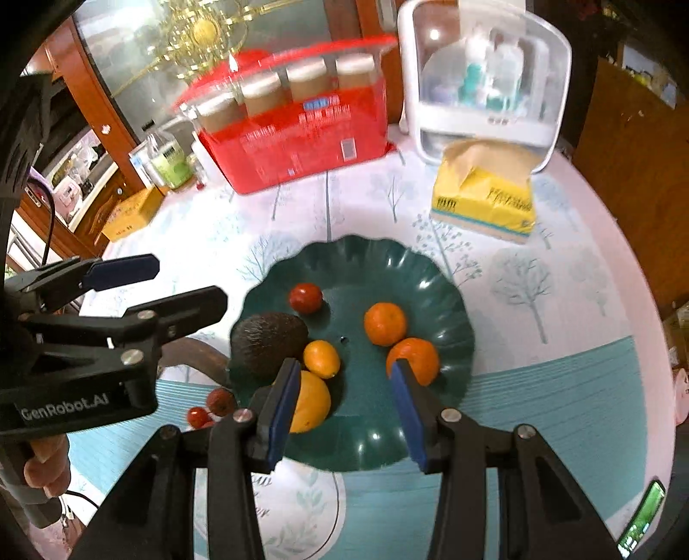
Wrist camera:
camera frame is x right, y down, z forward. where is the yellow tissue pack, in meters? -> (0.161, -0.126, 0.263)
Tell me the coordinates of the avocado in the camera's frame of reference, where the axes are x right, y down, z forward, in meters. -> (-0.071, 0.037, 0.220)
